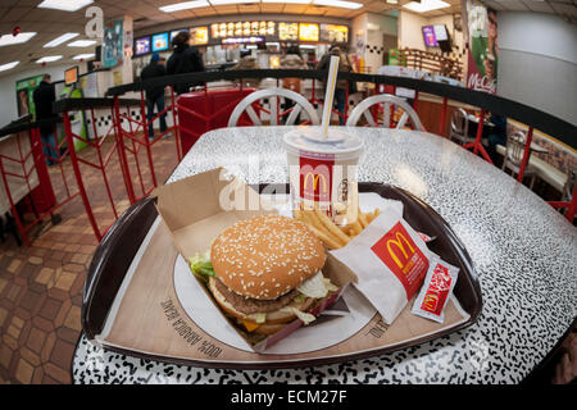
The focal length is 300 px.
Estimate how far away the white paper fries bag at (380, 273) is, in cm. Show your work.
Edge pixels: (332, 251), (392, 323)
Actual span ≈ 17.3 cm
Span in pixels = √((392 - 332)² + (323 - 251)²) = 94 px
Depth = focal length · actual span / span in pixels = 300 · 17.3 / 94 = 55.2 cm
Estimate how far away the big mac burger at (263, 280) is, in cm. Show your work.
Edge pixels: (232, 224), (308, 324)
Actual span ≈ 23.3 cm
Span in pixels = √((308 - 232)² + (324 - 224)²) = 126 px
Depth = focal length · actual span / span in pixels = 300 · 23.3 / 126 = 55.5 cm
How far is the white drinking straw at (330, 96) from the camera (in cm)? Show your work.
Edge pixels: (335, 55), (323, 137)
Actual span ≈ 19.0 cm
Span in pixels = √((335 - 323)² + (137 - 55)²) = 83 px
Depth = focal length · actual span / span in pixels = 300 · 19.0 / 83 = 68.7 cm
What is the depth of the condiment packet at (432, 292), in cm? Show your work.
Edge pixels: (445, 261), (425, 318)
Actual span ≈ 11.1 cm
Span in pixels = √((445 - 425)² + (318 - 261)²) = 60 px
Depth = focal length · actual span / span in pixels = 300 · 11.1 / 60 = 55.5 cm
